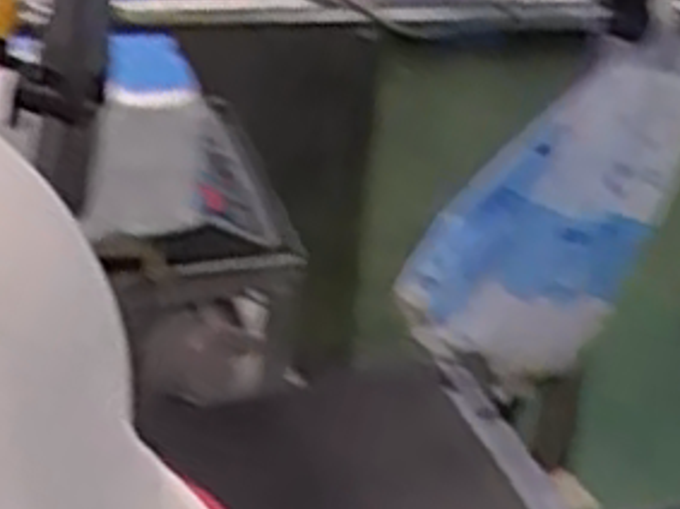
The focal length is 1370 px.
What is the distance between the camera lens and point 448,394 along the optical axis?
996 mm

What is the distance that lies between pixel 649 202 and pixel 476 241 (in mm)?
138

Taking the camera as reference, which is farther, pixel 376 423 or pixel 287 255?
pixel 287 255

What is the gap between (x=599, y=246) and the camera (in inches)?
40.32

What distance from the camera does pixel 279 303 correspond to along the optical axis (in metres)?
1.381

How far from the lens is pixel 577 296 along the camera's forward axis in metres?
1.052

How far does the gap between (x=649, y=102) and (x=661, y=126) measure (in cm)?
3.8

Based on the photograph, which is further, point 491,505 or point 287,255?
point 287,255

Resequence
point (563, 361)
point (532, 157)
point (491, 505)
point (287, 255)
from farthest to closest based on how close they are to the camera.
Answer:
point (287, 255) → point (563, 361) → point (532, 157) → point (491, 505)

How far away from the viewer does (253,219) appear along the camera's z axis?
136.4cm

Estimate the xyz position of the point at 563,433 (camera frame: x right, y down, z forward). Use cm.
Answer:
(19.1, 15.3, 115.2)

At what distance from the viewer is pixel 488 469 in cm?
92.8

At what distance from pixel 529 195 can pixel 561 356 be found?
0.546 feet

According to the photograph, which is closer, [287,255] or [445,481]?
[445,481]

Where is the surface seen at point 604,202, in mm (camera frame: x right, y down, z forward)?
(197, -39, 1009)

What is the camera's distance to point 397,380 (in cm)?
100.7

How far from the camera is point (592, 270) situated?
40.81 inches

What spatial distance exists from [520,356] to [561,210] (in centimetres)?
14.6

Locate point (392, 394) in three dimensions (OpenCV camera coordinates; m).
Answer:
(0.038, 0.102, 0.988)

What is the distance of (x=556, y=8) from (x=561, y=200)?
0.462 feet

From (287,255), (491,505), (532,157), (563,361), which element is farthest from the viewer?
(287,255)

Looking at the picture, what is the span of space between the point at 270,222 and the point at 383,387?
0.406 meters

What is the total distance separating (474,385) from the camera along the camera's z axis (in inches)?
39.83
